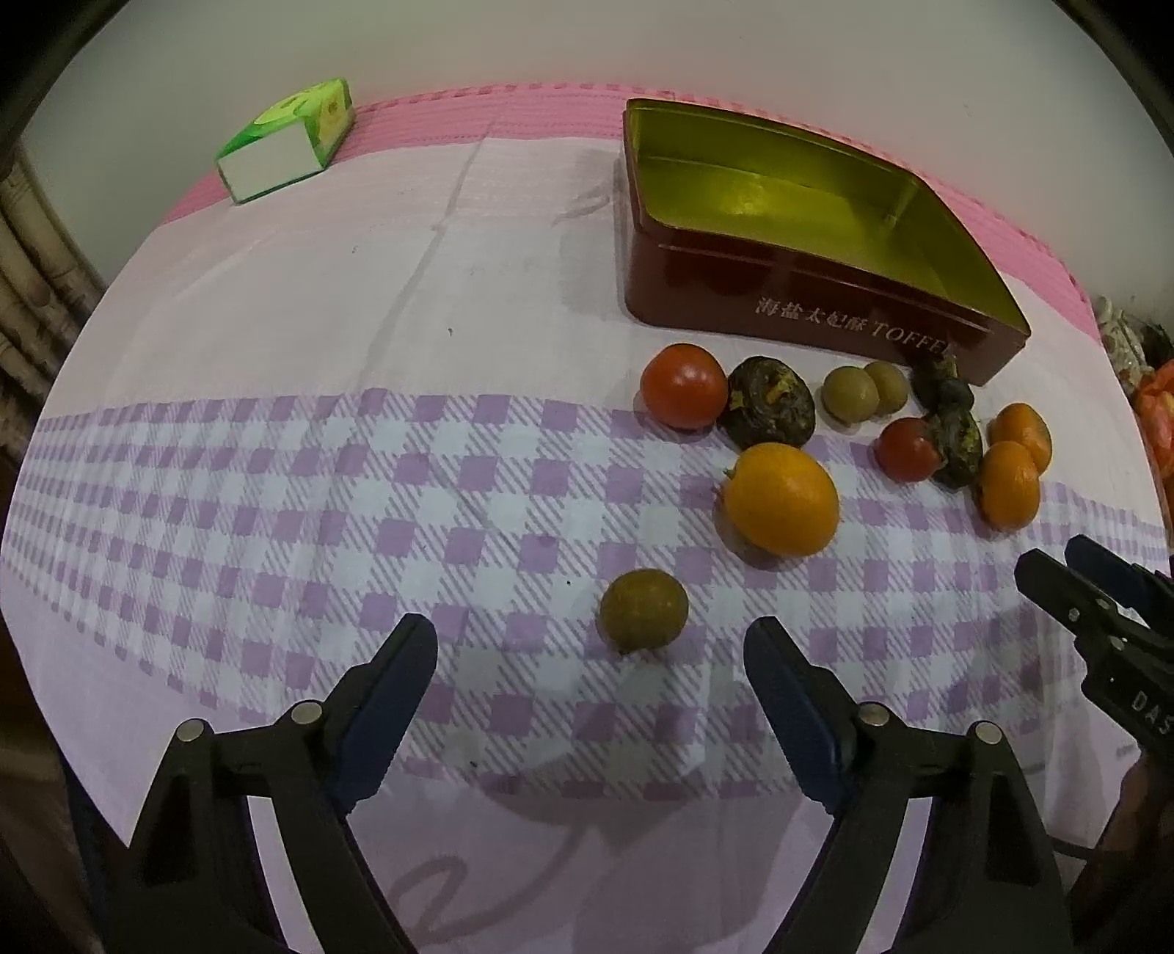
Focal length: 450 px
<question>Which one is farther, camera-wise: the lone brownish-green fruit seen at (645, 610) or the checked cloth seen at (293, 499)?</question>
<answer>The checked cloth.</answer>
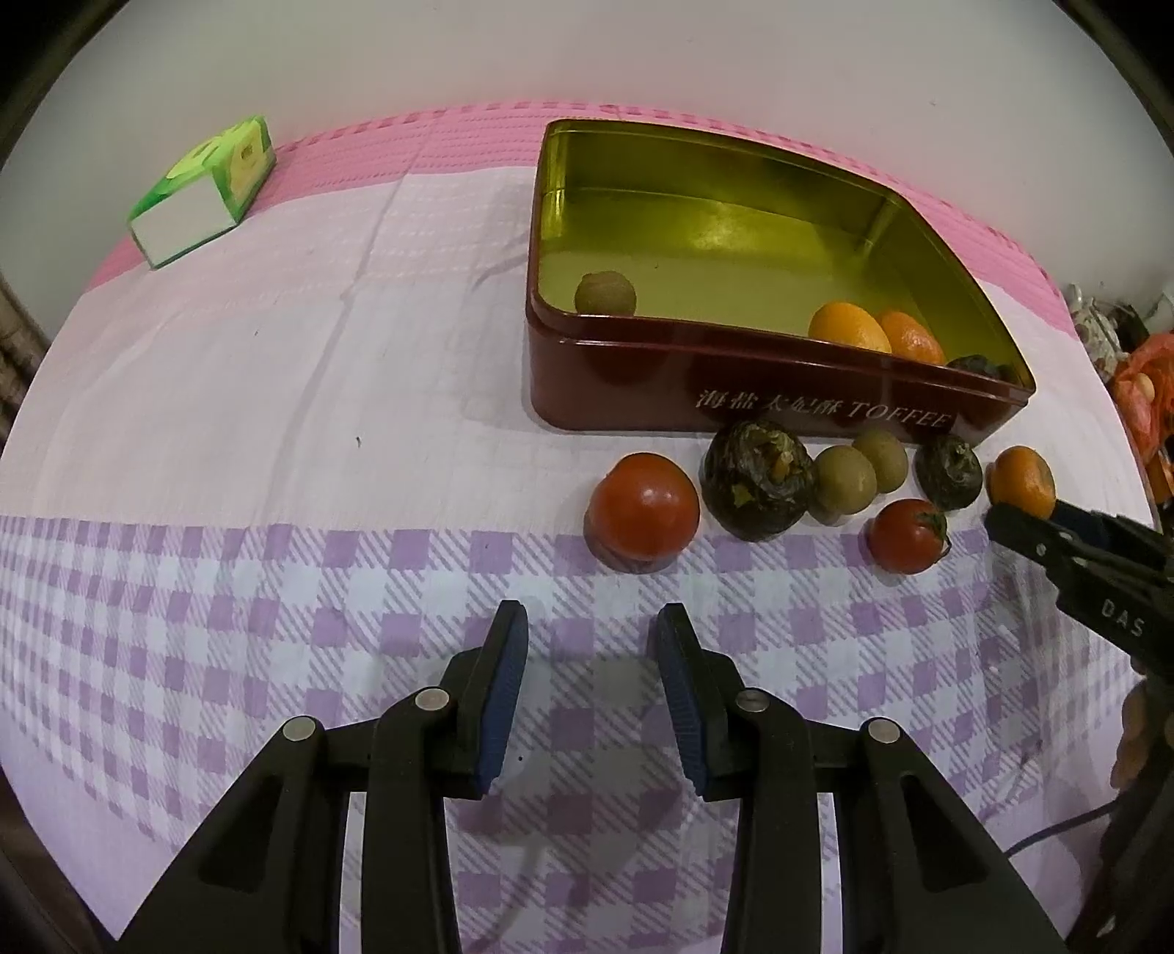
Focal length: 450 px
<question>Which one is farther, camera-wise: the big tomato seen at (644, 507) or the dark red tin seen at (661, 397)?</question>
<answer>The dark red tin.</answer>
